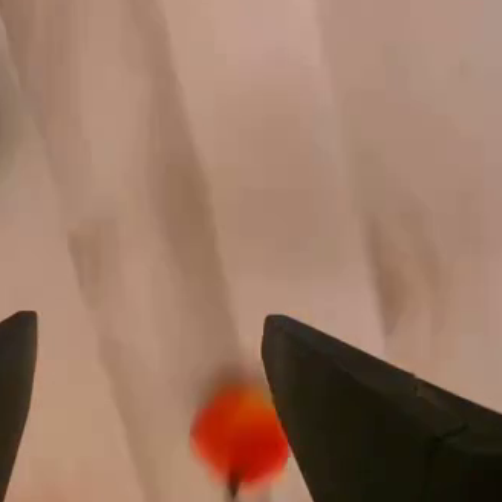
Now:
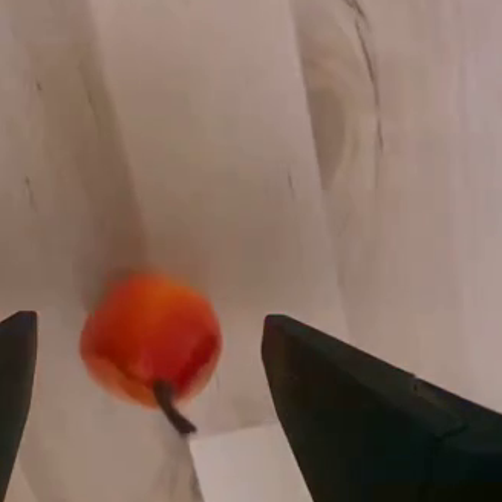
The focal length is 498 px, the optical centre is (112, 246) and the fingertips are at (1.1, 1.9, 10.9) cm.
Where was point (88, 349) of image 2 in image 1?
[193, 436]
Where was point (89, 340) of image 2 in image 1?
[195, 430]
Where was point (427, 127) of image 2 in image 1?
[482, 299]
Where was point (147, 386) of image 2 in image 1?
[227, 471]
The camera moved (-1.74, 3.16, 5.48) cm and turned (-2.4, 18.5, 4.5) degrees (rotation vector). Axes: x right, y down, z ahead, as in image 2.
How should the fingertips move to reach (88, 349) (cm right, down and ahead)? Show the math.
In image 1: (193, 436)
Lens distortion: small
Corrected for the turn = (193, 436) rotated by (2.4, -18.5, -4.5) degrees = (45, 411)
Parallax in y = 411 - 349 = 62 px
Pixels from centre = 411 - 246 = 165 px
Depth = (focal length * move down - pixels from centre * move ahead) / parallax = (498 * 3.16 - 165 * 5.48) / 62 = (1573.68 - 904.2) / 62 = 669.48 / 62 = 10.8 cm
Right of the camera = (x - centre x) * depth / focal length = (88 - 112) * 10.8 / 498 = -0.5 cm
Down from the camera = (y - centre y) * depth / focal length = (349 - 246) * 10.8 / 498 = 2.2 cm
From the fingertips = (right, down, depth) - fingertips = (-0.5, 2.2, 10.8) - (1.1, 1.9, 10.9) = (-1.6, 0.3, -0.1) cm
Between the fingers? yes
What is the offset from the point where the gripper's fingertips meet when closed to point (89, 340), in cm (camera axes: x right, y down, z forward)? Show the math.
In image 1: (195, 430)
Lens distortion: small
Corrected for the turn = (195, 430) rotated by (2.4, -18.5, -4.5) degrees = (46, 405)
Parallax in y = 405 - 340 = 65 px
Pixels from centre = 405 - 246 = 159 px
Depth = (focal length * move down - pixels from centre * move ahead) / parallax = (498 * 3.16 - 159 * 5.48) / 65 = (1573.68 - 871.32) / 65 = 702.36 / 65 = 10.8 cm
Right of the camera = (x - centre x) * depth / focal length = (89 - 112) * 10.8 / 498 = -0.5 cm
Down from the camera = (y - centre y) * depth / focal length = (340 - 246) * 10.8 / 498 = 2.0 cm
From the fingertips = (right, down, depth) - fingertips = (-0.5, 2.0, 10.8) - (1.1, 1.9, 10.9) = (-1.6, 0.1, -0.1) cm
Between the fingers? yes
